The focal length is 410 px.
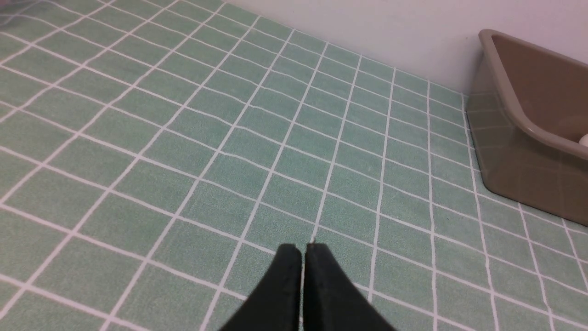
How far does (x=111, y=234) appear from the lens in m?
0.254

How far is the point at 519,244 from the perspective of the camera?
1.195 feet

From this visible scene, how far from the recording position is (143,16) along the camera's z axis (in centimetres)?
44.5

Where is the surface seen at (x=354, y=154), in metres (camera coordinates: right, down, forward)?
(0.055, -0.015, 0.385)

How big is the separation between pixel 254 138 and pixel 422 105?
23.3 centimetres

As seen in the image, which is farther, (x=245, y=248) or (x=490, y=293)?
(x=490, y=293)

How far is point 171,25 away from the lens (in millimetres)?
448

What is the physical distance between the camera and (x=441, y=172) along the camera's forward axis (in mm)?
406

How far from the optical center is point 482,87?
46.5 centimetres

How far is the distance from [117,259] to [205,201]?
71mm

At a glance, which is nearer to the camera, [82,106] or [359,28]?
[82,106]

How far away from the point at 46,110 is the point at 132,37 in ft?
0.447

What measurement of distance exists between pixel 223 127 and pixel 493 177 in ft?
0.842

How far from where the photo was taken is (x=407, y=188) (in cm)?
37.3

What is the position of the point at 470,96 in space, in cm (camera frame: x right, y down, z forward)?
(21.2, -8.9, 50.4)

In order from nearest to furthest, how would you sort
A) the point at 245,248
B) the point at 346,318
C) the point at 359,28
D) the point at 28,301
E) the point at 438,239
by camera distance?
1. the point at 346,318
2. the point at 28,301
3. the point at 245,248
4. the point at 438,239
5. the point at 359,28

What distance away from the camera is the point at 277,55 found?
47.1cm

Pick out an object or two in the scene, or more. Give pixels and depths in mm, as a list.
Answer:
- box [519, 137]: 355 mm
